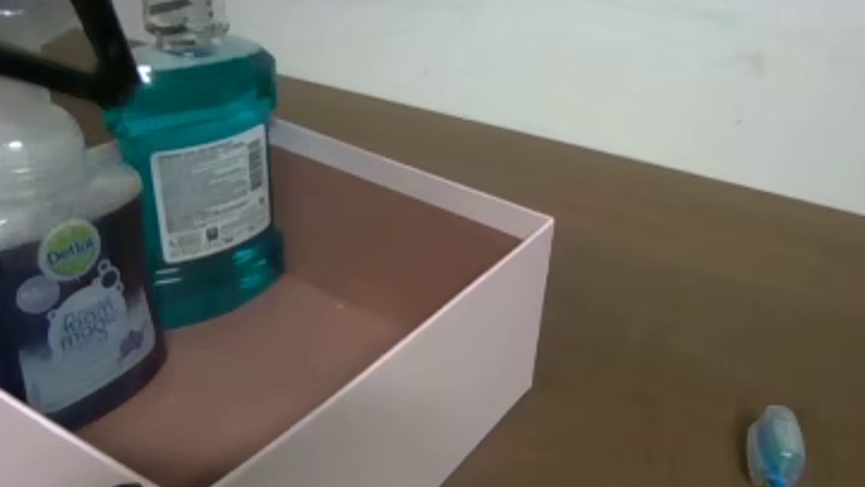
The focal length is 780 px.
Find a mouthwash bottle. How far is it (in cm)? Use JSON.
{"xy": [190, 125], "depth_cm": 33.2}
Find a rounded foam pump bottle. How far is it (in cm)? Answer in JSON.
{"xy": [25, 236], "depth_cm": 25.8}
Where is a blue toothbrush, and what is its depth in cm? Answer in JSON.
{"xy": [775, 445], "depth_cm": 32.9}
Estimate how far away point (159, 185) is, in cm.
33.5
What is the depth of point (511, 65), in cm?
63.7
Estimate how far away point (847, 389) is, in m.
0.402
